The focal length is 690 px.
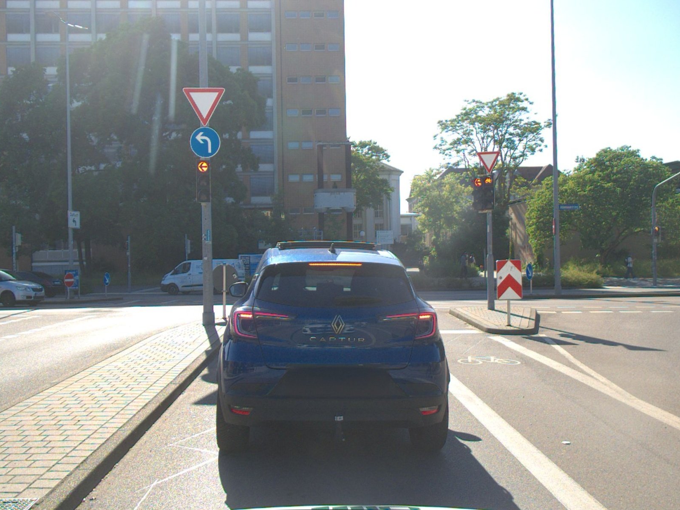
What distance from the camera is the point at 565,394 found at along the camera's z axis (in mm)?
7640

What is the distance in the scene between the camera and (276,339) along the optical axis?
4.87 metres

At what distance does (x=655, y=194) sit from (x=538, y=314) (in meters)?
29.4

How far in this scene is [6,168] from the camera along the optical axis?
51.0 m

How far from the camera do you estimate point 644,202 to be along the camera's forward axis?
41.6 metres

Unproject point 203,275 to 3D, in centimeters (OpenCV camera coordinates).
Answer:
(-784, 110, 3923)

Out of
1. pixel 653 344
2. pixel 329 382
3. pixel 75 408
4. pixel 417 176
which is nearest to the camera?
pixel 329 382

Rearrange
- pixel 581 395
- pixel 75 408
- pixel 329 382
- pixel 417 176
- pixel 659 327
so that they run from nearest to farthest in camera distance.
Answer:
1. pixel 329 382
2. pixel 75 408
3. pixel 581 395
4. pixel 659 327
5. pixel 417 176

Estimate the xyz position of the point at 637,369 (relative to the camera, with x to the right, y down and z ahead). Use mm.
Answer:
(3995, 1466, 9287)

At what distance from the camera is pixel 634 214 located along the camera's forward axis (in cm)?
4163

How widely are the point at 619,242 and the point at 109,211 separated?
40.1 metres

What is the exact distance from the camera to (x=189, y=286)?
1551 inches

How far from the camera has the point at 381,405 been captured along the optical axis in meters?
4.81

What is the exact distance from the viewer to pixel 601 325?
14.4 m

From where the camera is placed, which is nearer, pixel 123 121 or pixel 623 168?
pixel 623 168

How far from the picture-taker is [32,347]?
1177 centimetres

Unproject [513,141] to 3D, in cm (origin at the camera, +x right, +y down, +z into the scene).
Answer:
(1625, -1011, 6449)

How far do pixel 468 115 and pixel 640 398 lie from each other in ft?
201

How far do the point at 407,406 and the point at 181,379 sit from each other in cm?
372

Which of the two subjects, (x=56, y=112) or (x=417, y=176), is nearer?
(x=56, y=112)

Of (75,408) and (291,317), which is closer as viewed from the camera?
(291,317)

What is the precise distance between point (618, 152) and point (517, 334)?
118 feet

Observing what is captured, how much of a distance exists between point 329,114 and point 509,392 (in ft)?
243
